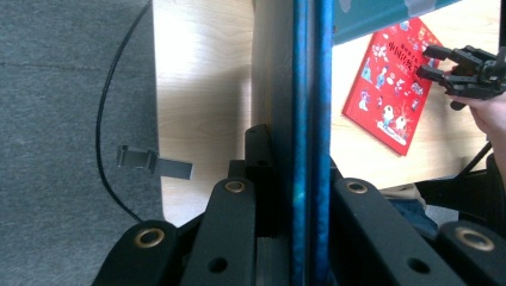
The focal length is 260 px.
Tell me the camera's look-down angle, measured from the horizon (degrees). 64
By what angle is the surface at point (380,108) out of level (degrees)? 0
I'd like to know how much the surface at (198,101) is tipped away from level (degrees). 0
